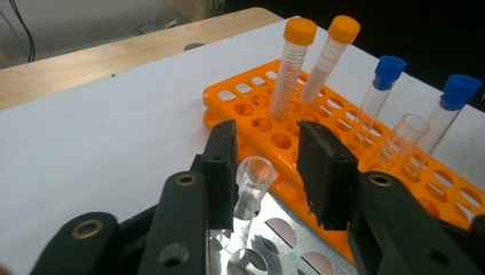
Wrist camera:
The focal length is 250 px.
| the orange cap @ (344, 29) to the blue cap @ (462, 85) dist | 3.2 inches |
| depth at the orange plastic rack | 9.1 inches |
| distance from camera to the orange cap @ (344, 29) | 7.1 inches |
